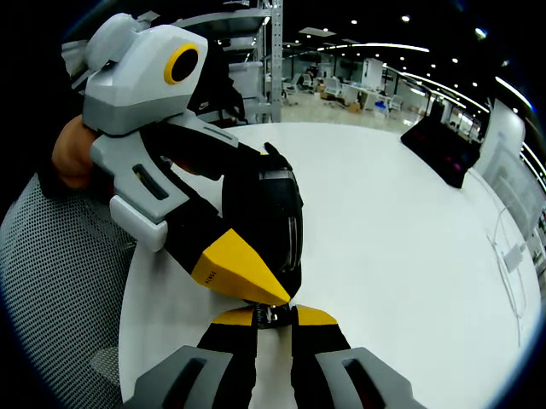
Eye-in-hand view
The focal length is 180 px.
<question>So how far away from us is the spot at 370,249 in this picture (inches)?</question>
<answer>6.4 inches</answer>
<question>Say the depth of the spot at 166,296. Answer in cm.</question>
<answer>12.8 centimetres</answer>
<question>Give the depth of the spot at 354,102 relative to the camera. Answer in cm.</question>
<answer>302.8 centimetres</answer>
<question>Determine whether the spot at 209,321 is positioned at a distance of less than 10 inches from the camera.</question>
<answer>yes</answer>
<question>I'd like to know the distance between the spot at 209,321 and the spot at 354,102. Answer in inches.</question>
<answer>167.4 inches</answer>
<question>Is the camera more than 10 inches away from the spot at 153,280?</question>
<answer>no</answer>
